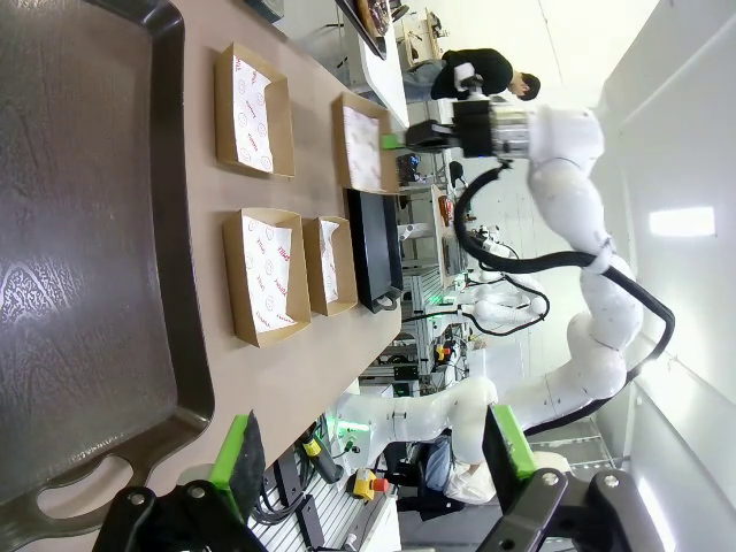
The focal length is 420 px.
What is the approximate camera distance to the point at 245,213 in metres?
0.454

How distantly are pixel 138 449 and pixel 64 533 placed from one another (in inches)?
3.91

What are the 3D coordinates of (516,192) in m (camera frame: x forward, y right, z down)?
(4.648, 1.768, -1.053)

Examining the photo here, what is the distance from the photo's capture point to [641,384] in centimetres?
343.2

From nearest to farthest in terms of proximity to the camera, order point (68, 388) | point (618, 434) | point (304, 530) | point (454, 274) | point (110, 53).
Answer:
1. point (68, 388)
2. point (110, 53)
3. point (304, 530)
4. point (454, 274)
5. point (618, 434)

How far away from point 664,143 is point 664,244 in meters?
0.875

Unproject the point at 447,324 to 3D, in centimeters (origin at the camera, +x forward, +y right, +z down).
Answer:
(272.8, 53.4, 28.8)

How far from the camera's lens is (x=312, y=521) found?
80.0cm

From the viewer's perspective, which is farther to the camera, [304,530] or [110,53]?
[304,530]

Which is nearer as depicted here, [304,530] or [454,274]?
[304,530]

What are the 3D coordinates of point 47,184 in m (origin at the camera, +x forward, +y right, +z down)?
(0.214, -0.213, -0.065)

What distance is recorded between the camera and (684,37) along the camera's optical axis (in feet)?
6.498

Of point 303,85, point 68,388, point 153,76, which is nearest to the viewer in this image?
point 68,388

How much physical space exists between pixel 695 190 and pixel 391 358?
8.490 feet

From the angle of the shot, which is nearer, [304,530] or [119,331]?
[119,331]

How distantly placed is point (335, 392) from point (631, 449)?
4367 millimetres

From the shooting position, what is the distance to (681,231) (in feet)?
8.663

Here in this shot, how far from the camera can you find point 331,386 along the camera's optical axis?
64.3cm

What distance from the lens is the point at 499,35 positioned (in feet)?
13.261

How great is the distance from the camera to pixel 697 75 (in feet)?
6.514

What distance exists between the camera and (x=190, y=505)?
0.283ft

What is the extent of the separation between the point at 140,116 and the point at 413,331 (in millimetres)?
2295

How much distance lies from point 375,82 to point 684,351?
313.4 cm
